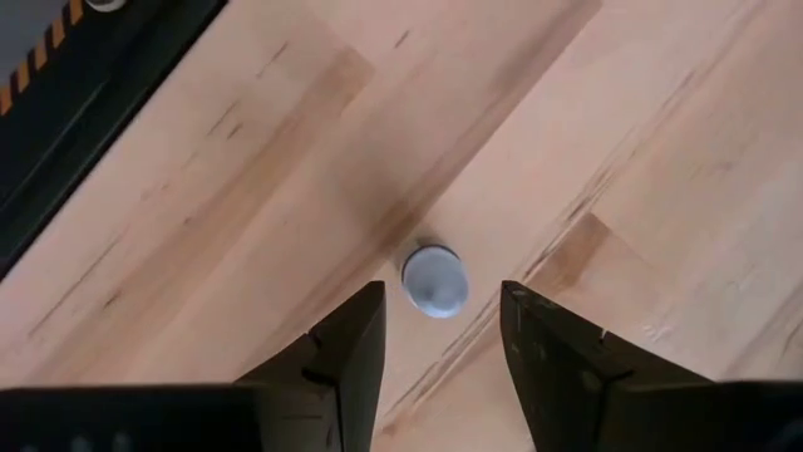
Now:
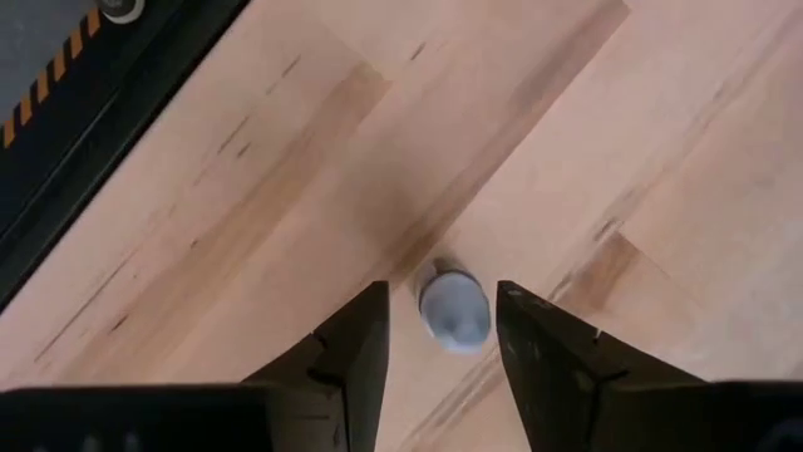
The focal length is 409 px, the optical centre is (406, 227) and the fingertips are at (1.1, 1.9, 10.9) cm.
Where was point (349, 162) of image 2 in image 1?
[336, 144]
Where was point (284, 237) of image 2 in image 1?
[272, 216]
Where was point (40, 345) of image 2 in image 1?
[35, 319]
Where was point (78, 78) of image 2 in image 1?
[61, 66]
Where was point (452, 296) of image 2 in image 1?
[432, 268]
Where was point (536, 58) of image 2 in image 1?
[514, 47]
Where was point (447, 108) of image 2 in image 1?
[430, 93]
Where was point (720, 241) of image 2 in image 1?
[686, 222]
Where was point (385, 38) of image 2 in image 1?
[370, 25]
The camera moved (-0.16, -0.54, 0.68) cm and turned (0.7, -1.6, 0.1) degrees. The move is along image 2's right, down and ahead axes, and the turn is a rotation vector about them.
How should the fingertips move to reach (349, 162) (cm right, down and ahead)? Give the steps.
In image 1: (336, 144)
Lens distortion: small
Without the rotation = (336, 144) rotated by (-0.7, 1.6, -0.1) degrees = (348, 150)
Shift in y = 150 - 162 = -12 px
Pixels from centre = 150 - 227 = -77 px
Depth = (focal length * move down - pixels from centre * move ahead) / shift = (409 * (-0.54) - (-77) * 0.68) / (-12) = (-220.86 - (-52.36)) / (-12) = -168.5 / (-12) = 14.0 cm
Right of the camera = (x - centre x) * depth / focal length = (349 - 406) * 14.0 / 409 = -2.0 cm
Down from the camera = (y - centre y) * depth / focal length = (162 - 227) * 14.0 / 409 = -2.2 cm
From the fingertips = (right, down, depth) - fingertips = (-2.0, -2.2, 14.0) - (1.1, 1.9, 10.9) = (-3.1, -4.1, 3.1) cm
Between the fingers? no
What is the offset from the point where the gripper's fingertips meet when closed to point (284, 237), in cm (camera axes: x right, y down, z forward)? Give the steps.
In image 1: (272, 216)
Lens distortion: small
Without the rotation = (272, 216) rotated by (-0.7, 1.6, -0.1) degrees = (285, 221)
Shift in y = 221 - 237 = -16 px
Pixels from centre = 221 - 227 = -6 px
Depth = (focal length * move down - pixels from centre * move ahead) / shift = (409 * (-0.54) - (-6) * 0.68) / (-16) = (-220.86 - (-4.08)) / (-16) = -216.78 / (-16) = 13.5 cm
Right of the camera = (x - centre x) * depth / focal length = (284 - 406) * 13.5 / 409 = -4.0 cm
Down from the camera = (y - centre y) * depth / focal length = (237 - 227) * 13.5 / 409 = 0.3 cm
From the fingertips = (right, down, depth) - fingertips = (-4.0, 0.3, 13.5) - (1.1, 1.9, 10.9) = (-5.1, -1.6, 2.6) cm
Between the fingers? no
